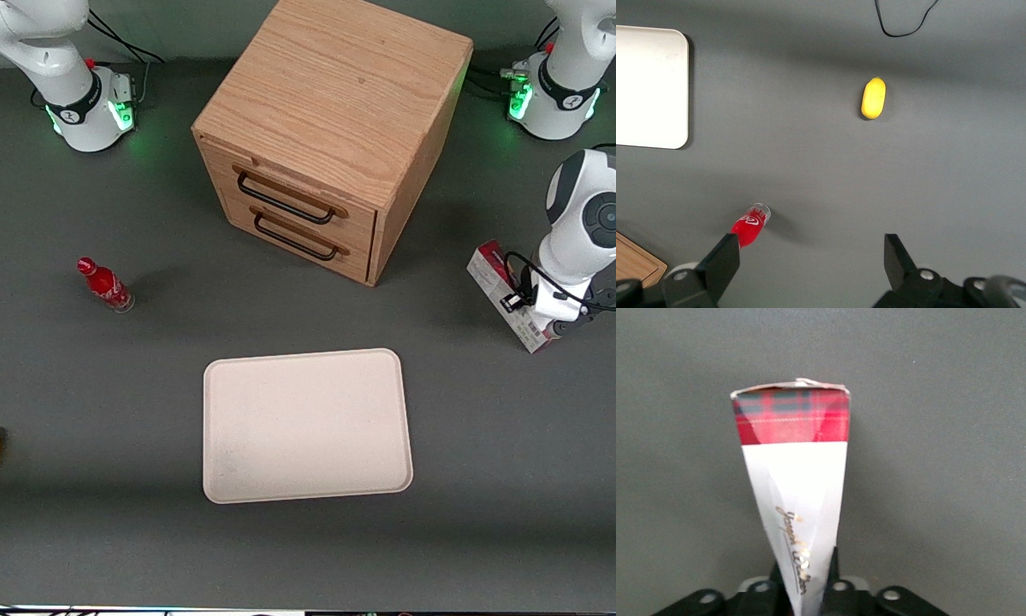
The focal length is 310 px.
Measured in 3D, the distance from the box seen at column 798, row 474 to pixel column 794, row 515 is 15 mm.
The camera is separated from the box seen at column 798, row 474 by 106 mm.
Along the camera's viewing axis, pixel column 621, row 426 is 214 mm out.
